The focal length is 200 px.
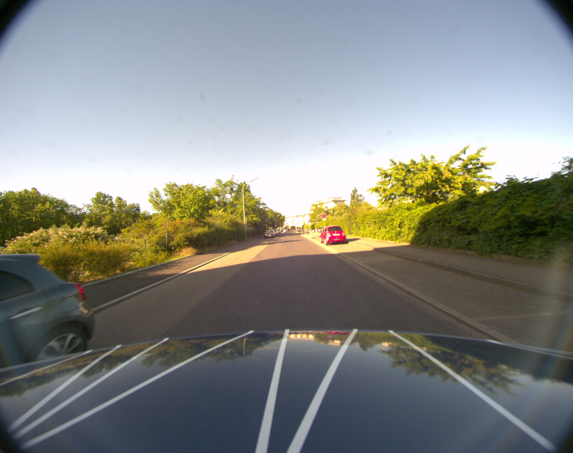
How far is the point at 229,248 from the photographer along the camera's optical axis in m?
18.7

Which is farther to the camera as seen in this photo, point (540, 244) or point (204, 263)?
point (204, 263)

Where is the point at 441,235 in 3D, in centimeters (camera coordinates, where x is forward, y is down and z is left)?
(858, 31, -656)

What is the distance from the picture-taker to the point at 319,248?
14.5 meters

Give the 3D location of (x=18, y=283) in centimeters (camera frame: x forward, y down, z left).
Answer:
(211, 58, 283)

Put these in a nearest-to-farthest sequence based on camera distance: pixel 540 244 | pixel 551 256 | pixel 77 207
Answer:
pixel 551 256 → pixel 540 244 → pixel 77 207

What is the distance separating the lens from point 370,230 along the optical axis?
1611cm

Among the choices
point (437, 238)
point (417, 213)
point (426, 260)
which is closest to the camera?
point (426, 260)

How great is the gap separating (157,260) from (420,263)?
13.0 meters

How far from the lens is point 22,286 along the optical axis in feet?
7.01

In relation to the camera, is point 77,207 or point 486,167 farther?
point 77,207

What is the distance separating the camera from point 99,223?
72.2m

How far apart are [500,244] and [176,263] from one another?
13.6 metres

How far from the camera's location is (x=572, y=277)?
4.50 meters

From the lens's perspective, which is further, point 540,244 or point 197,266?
point 197,266

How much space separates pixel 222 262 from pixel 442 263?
10.0 m

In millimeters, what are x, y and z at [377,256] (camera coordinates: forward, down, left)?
(9880, 1337, -4422)

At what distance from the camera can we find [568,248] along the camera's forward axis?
186 inches

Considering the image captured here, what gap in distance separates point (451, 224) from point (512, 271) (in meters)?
2.83

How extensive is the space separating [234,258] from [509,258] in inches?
467

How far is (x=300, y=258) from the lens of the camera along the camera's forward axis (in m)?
10.6

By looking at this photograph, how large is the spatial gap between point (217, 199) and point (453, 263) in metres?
45.1

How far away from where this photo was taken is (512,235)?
5.74 metres
